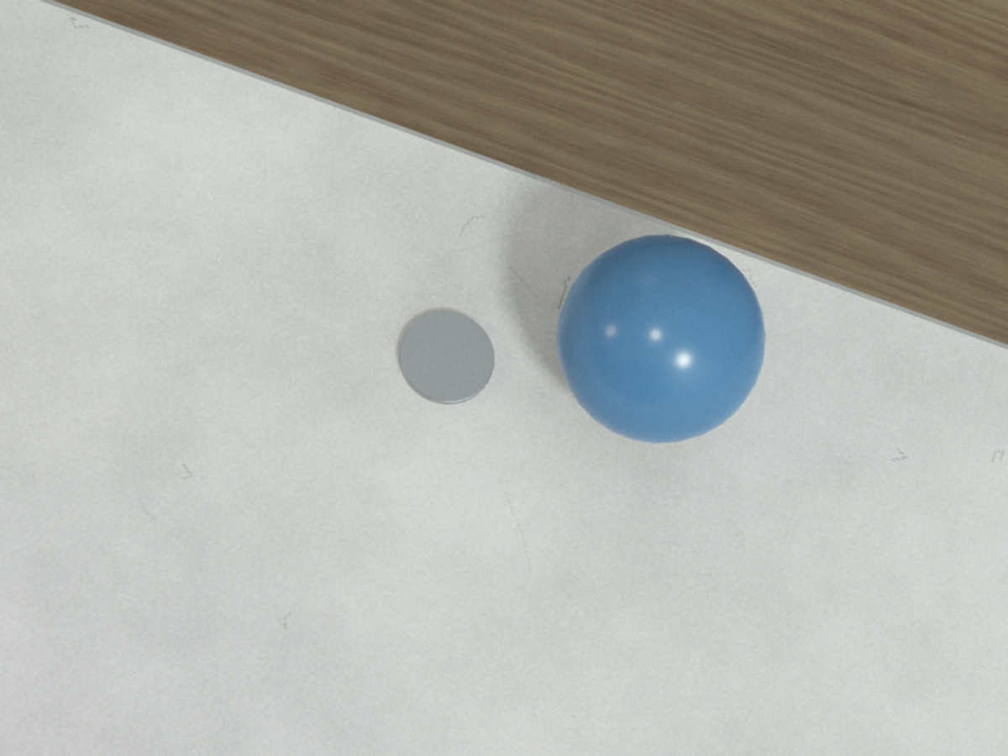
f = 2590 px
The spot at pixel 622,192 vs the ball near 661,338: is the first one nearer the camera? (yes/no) no
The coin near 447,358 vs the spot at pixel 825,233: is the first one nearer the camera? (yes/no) yes
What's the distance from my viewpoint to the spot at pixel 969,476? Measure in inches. 21.8 inches
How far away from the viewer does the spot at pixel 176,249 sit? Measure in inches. 21.5 inches
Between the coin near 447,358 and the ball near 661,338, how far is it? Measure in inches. 2.2 inches
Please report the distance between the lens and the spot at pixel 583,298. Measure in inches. 20.5 inches
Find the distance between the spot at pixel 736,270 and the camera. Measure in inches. 20.6 inches
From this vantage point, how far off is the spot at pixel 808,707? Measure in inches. 21.0 inches
